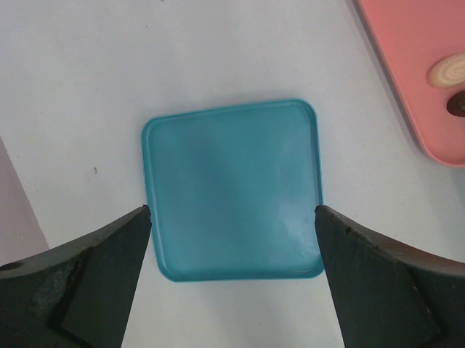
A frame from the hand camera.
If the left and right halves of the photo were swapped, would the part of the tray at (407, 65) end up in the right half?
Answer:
no
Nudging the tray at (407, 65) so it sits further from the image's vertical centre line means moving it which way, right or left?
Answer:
right
